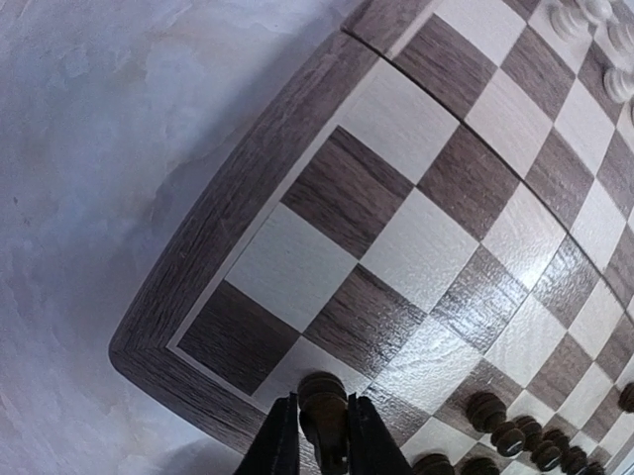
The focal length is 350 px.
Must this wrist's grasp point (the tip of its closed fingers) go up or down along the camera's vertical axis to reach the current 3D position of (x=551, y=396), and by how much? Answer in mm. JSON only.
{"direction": "down", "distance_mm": 20}

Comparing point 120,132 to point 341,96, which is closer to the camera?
point 341,96

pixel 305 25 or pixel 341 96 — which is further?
pixel 305 25

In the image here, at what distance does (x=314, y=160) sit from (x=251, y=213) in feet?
0.08

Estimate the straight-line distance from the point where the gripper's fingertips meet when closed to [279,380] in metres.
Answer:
0.02

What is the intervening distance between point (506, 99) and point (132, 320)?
15.2 centimetres

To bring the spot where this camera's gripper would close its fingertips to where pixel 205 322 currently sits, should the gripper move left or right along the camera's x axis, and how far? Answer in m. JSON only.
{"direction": "left", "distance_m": 0.038}

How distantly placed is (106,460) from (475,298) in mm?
198

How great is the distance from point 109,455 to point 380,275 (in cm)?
17.0

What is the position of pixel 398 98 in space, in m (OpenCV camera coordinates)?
(0.026, -0.045, 0.104)

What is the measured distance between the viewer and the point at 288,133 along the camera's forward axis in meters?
0.10

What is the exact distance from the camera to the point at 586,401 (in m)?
0.12

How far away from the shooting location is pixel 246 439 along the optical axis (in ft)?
0.37

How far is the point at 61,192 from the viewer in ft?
0.41

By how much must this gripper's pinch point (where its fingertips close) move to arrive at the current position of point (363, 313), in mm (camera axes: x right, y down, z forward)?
(13, -27, 16)

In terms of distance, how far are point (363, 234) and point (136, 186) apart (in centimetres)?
9.1

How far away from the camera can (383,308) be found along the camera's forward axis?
111 mm

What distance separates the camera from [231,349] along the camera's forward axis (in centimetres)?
11.0

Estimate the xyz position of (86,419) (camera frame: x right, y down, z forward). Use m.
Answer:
(-0.118, 0.093, 0.135)

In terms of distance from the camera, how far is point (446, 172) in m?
0.11

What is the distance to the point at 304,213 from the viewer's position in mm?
106

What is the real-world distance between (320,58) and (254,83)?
35 mm

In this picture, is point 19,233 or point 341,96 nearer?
point 341,96

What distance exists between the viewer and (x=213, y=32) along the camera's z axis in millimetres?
122

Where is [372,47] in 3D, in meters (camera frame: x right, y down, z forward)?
(0.018, -0.062, 0.102)
